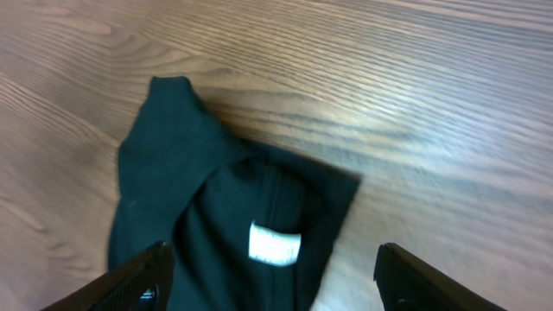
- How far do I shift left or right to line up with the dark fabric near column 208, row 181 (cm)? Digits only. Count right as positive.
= -4.5
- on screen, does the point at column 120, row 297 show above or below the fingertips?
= Below.
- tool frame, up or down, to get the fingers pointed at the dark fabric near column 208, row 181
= down
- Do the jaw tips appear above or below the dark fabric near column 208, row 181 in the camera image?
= Below.
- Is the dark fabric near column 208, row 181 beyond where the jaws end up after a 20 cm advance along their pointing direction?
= Nope.
